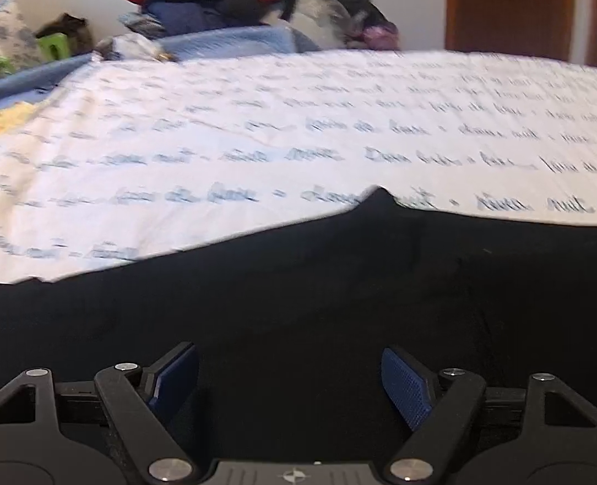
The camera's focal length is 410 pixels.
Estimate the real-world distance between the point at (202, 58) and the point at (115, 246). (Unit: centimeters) Somewhere around 80.5 cm.
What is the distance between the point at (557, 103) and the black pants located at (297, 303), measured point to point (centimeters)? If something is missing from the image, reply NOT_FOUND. Roughly 48.8 cm.
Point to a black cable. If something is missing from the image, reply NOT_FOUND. NOT_FOUND
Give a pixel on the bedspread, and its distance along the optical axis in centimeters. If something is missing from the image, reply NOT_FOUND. (242, 132), 39.8 cm
